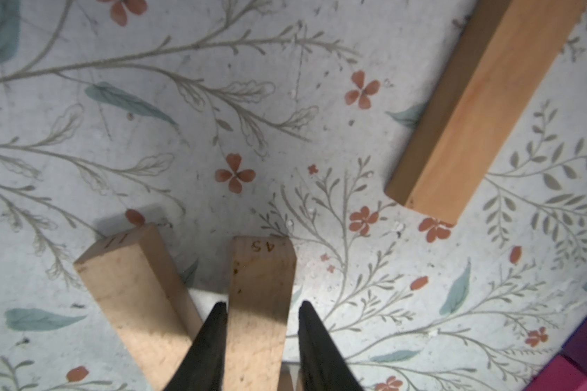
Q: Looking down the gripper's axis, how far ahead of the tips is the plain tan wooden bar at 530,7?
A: 22mm
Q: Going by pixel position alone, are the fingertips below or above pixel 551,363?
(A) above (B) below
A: A
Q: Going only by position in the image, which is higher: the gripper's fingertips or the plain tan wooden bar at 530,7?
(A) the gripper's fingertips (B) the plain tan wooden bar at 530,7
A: B
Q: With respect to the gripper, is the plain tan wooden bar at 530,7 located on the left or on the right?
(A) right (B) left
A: A
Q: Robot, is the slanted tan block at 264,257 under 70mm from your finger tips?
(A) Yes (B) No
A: A
